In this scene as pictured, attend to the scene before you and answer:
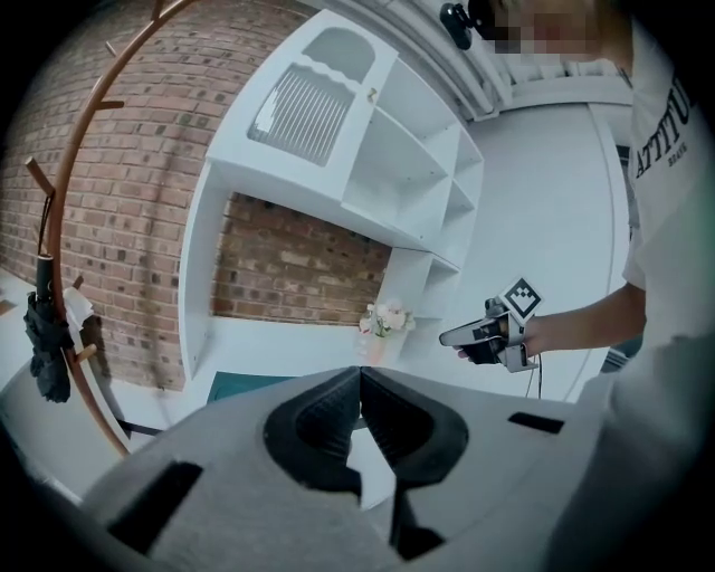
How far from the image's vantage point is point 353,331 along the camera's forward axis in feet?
2.632

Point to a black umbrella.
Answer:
[47,336]

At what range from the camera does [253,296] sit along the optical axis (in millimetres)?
603

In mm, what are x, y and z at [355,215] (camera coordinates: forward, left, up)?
(419, 4, 182)

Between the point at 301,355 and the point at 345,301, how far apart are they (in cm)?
34.5

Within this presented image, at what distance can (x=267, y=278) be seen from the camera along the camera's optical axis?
2.023 feet

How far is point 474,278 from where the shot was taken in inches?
39.06

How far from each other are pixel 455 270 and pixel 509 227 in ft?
1.874

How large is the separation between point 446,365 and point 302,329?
90.8 centimetres

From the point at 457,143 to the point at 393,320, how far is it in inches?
31.14

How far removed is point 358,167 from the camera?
0.597m

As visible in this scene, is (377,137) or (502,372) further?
(502,372)

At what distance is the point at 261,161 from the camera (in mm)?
254

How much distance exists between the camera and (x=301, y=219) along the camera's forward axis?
2.036 feet

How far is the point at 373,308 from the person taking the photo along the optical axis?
696mm

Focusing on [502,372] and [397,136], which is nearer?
[397,136]

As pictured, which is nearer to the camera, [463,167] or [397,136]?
[397,136]

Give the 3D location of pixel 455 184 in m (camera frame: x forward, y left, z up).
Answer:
(0.584, -0.407, 0.418)
